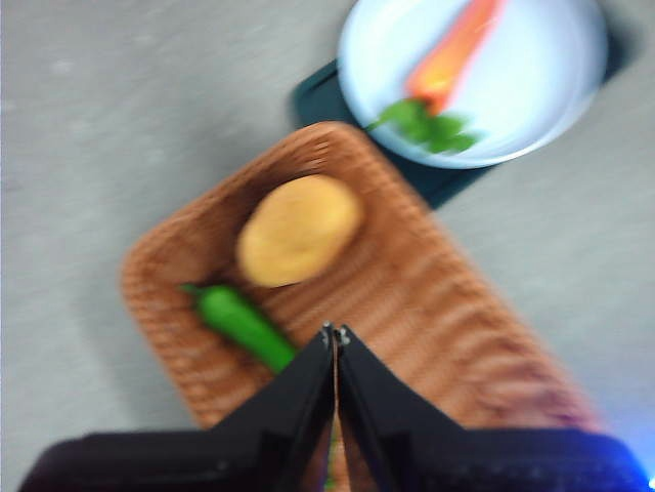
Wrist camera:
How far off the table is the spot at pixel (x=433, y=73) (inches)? 1 inch
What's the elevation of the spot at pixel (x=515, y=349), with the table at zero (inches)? 2 inches
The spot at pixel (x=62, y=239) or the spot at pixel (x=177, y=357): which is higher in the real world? The spot at pixel (x=177, y=357)
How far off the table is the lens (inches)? 14 inches
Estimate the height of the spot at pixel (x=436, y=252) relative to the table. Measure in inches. 2 inches
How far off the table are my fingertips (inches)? 9 inches
